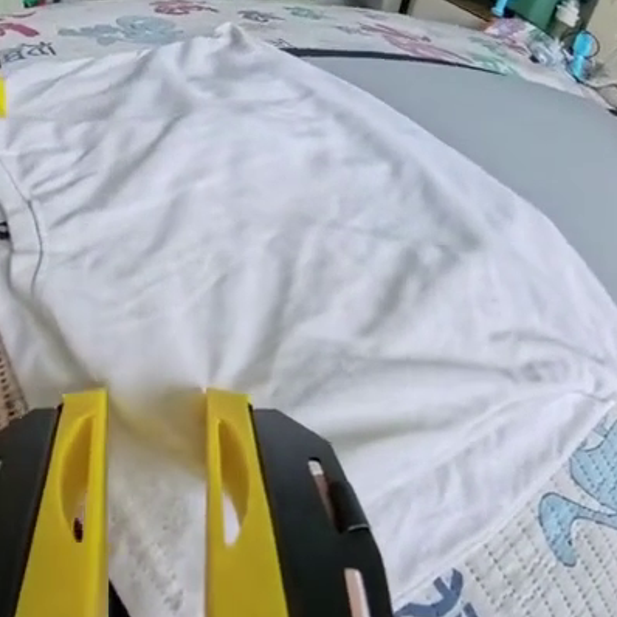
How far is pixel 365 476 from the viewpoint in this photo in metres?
0.229

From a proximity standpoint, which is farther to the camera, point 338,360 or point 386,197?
point 386,197

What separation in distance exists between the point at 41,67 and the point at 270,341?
534mm

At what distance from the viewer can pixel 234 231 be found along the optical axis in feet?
1.085

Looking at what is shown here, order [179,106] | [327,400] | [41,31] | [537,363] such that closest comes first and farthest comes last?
[327,400] → [537,363] → [179,106] → [41,31]

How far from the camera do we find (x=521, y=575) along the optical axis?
23.4 centimetres

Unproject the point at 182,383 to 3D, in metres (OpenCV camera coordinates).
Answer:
(-0.070, 0.041, 0.233)

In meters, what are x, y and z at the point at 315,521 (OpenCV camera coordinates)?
(0.003, 0.040, 0.079)

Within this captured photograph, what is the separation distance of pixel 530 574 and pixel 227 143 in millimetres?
418

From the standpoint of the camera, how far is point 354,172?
1.368 feet

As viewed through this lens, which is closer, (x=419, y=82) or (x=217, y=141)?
(x=217, y=141)

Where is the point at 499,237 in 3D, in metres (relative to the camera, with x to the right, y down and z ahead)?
(0.187, -0.072, 0.420)

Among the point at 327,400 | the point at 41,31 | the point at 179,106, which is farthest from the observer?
the point at 41,31

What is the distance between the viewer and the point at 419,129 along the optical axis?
20.58 inches

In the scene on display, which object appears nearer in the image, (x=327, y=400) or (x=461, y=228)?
(x=327, y=400)

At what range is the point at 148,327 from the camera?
0.826 feet

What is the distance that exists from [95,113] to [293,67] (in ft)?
0.983

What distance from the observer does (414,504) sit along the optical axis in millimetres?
228

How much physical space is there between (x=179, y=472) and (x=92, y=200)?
23.5 centimetres

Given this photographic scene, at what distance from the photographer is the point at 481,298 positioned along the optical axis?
0.357 metres

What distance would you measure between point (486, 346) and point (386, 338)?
8.4cm

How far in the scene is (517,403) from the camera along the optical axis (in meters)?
0.296

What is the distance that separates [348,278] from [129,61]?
0.475 meters
